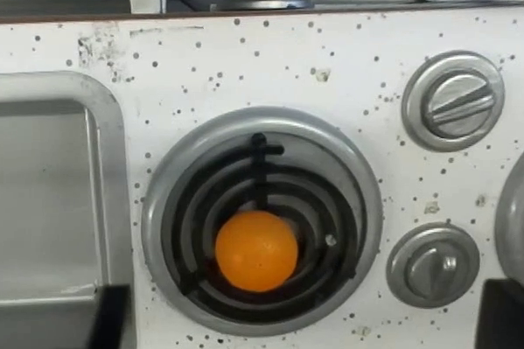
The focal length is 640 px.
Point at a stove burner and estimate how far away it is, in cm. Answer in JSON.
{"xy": [248, 182], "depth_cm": 33.5}
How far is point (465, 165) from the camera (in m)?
0.346
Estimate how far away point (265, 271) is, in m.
0.313
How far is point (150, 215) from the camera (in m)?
0.346
